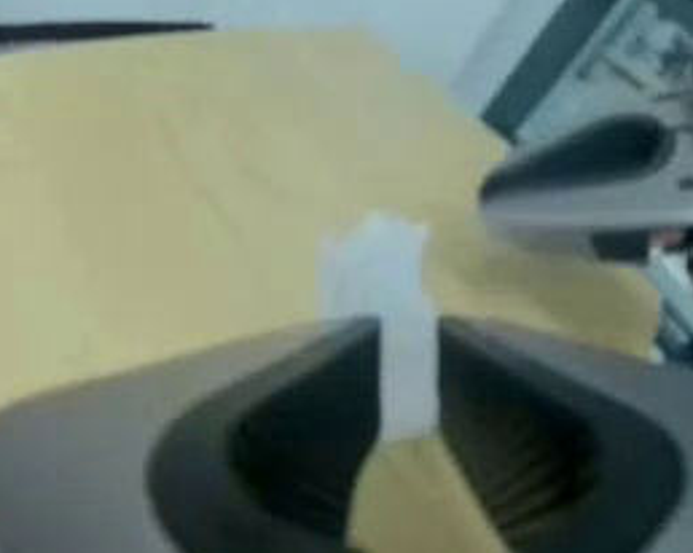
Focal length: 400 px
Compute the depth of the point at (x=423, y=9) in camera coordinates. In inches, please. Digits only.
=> 30.3
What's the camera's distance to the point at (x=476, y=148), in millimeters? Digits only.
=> 489
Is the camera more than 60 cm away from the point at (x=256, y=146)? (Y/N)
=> N
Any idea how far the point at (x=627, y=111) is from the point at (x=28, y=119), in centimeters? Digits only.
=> 43.6
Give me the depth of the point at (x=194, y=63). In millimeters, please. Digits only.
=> 389
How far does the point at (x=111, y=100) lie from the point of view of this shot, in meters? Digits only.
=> 0.330
